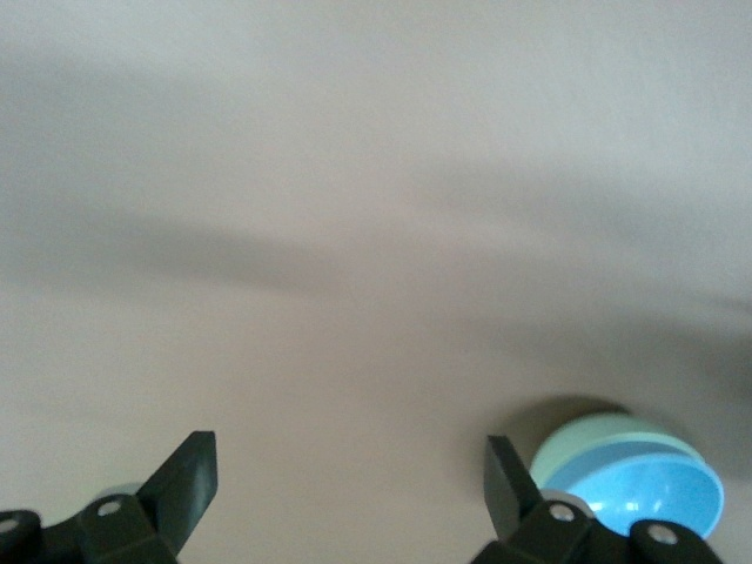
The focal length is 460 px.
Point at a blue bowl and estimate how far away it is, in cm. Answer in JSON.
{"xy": [640, 494], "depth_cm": 36.6}
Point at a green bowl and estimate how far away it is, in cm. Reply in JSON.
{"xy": [588, 437], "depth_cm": 32.6}
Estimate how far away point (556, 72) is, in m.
0.28
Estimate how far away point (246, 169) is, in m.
0.30
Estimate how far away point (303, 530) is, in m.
0.42
